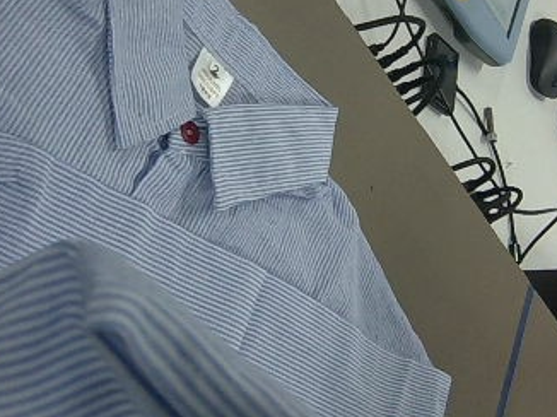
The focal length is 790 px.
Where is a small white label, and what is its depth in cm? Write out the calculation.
Pixel: (211, 74)
Opposite edges: (194, 64), (223, 96)
Apparent span = √((223 − 194)² + (96 − 64)²) = 43 px
Physical span ≈ 2.4 cm
Depth = focal length × physical span ÷ apparent span = 790 × 2.4 ÷ 43 = 44.1 cm
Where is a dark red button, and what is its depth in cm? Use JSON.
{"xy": [188, 132], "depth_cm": 40.1}
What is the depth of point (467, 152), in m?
0.829
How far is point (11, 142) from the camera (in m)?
0.325
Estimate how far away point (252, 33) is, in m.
0.449
